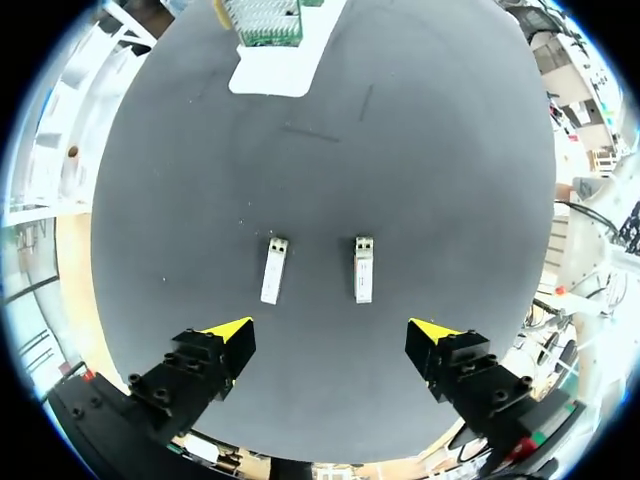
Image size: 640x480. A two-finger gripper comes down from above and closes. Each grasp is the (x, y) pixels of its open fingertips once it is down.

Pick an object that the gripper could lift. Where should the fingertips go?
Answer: [[255, 266], [295, 277]]

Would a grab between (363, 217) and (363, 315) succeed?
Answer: Yes

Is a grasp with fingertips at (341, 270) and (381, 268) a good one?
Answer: Yes

